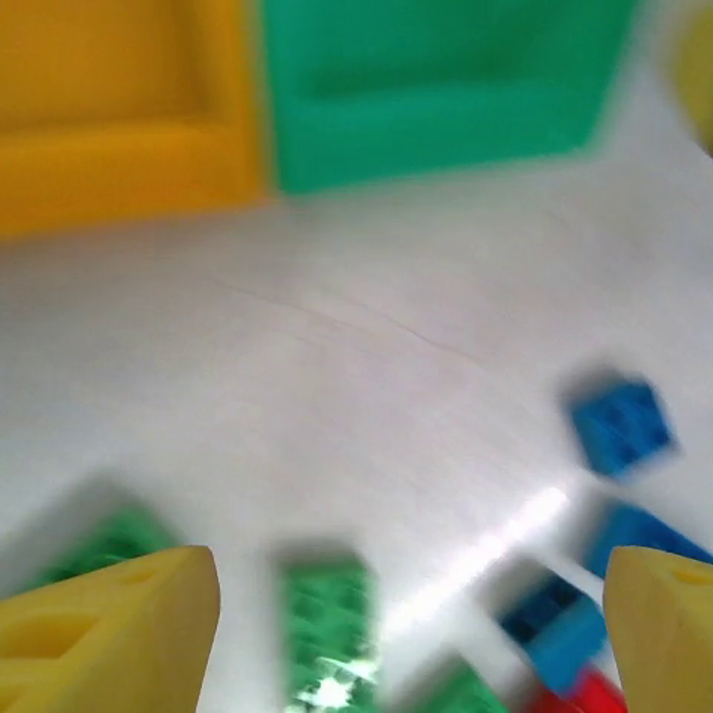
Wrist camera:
(1) Suppose the blue brick at (x=632, y=526) gets flicked horizontally so it crosses the whole picture before leaving. Does it go right or left?
Solution: left
(2) Is a small rightward camera yaw a good way to centre the blue brick at (x=632, y=526)?
Solution: yes
(3) Which side should I shove the blue lego at (x=621, y=427) from, right or left, so it slides out of the frame across the more distant side edge?
Solution: right
